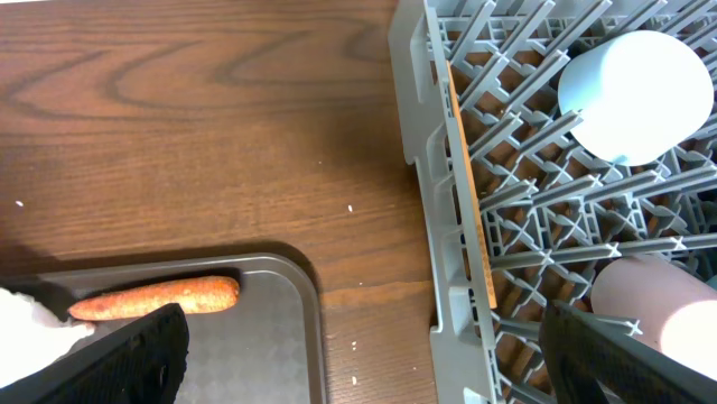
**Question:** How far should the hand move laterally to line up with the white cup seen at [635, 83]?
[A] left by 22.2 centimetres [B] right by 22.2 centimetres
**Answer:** [B]

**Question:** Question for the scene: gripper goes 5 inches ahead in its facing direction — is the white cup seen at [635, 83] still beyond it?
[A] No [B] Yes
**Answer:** [B]

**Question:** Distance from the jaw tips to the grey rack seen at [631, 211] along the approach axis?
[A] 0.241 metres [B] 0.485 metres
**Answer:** [A]

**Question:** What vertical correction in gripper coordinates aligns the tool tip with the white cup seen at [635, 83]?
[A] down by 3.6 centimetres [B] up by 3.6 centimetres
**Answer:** [B]

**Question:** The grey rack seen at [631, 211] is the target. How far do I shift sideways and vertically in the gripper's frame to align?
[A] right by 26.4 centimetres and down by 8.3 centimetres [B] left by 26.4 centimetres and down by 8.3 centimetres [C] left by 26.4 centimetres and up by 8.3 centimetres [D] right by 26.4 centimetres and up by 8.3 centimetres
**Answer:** [A]

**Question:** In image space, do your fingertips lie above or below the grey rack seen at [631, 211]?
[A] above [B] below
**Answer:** [B]

